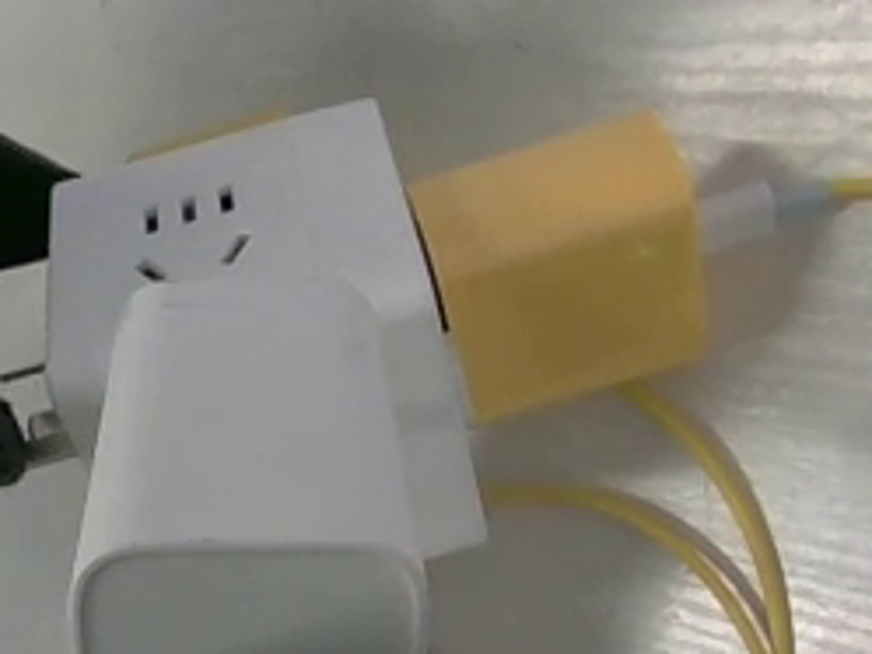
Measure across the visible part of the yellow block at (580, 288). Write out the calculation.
Real size: about 4.2 cm
Edge pixels: (538, 146), (609, 383)
Apparent size = sqrt((609 - 538)^2 + (383 - 146)^2) = 247 px
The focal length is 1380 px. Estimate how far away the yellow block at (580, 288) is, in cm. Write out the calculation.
Distance = focal length * real size / apparent size = 1380 * 4.2 / 247 = 23.5 cm
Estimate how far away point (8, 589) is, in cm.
38.7
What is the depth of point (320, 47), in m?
0.29
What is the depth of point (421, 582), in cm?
12.0
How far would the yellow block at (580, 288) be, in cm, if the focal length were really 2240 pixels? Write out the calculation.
Distance = focal length * real size / apparent size = 2240 * 4.2 / 247 = 38.1 cm
